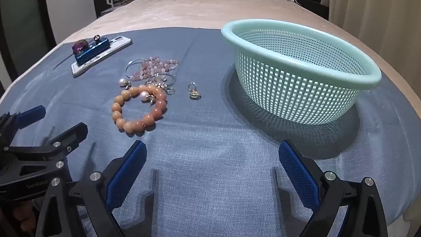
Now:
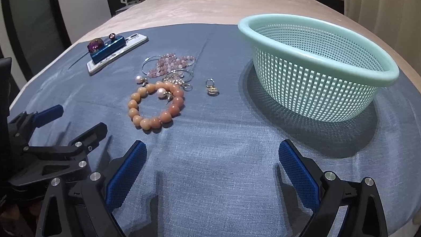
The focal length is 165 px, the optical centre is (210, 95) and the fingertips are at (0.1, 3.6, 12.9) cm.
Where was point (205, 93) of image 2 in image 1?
[188, 97]
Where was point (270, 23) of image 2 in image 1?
[254, 28]
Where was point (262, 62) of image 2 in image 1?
[244, 66]
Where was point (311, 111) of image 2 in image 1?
[292, 114]
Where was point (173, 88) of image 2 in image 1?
[156, 91]
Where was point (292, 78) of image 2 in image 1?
[273, 82]
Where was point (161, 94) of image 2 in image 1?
[144, 98]
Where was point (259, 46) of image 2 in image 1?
[242, 51]
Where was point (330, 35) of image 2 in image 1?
[313, 40]
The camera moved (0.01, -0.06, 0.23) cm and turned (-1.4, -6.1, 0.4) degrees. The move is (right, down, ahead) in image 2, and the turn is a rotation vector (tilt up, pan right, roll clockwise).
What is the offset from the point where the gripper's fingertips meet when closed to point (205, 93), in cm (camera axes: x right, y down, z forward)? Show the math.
Same point in image 1: (188, 97)
Lens distortion: small
Without the rotation = (188, 97) rotated by (1.4, 6.1, -0.4) degrees = (206, 93)
Parallax in x = 206 - 205 = 1 px, too small to triangulate
Depth by eye ≈ 19.7 cm
Right of the camera = (x - centre x) × depth / focal length = (205 - 210) × 19.7 / 165 = -0.6 cm
Down from the camera = (y - centre y) × depth / focal length = (93 - 95) × 19.7 / 165 = -0.2 cm
Offset = (right, down, depth) - fingertips = (-0.6, -0.2, 19.7) - (0.1, 3.6, 12.9) = (-0.7, -3.8, 6.8) cm
Between the fingers? no
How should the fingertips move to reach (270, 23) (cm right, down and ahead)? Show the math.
Same point in image 1: (254, 28)
Lens distortion: too large to triangulate
Depth by eye ≈ 22.4 cm
Right of the camera ≈ 9.3 cm
Down from the camera ≈ -11.0 cm
Offset = (right, down, depth) - fingertips = (9.3, -11.0, 22.4) - (0.1, 3.6, 12.9) = (9.2, -14.6, 9.5) cm
Between the fingers? no
